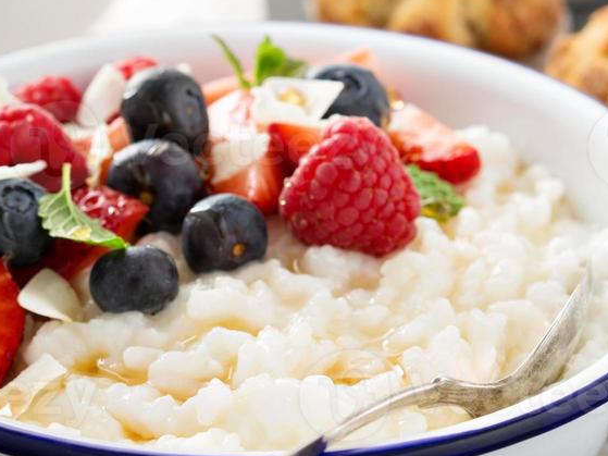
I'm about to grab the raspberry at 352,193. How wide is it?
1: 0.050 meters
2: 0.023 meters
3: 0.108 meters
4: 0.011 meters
2
